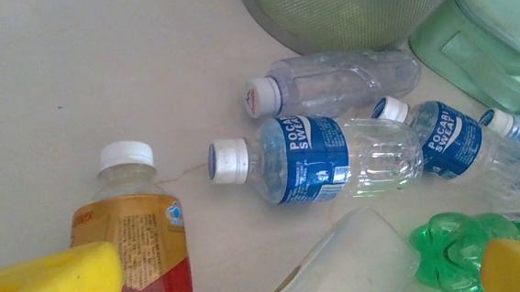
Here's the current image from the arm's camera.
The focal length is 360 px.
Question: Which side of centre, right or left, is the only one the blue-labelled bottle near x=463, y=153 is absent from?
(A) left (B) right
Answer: A

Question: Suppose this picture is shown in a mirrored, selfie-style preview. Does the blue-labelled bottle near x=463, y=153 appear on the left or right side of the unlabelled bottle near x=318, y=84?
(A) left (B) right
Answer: A

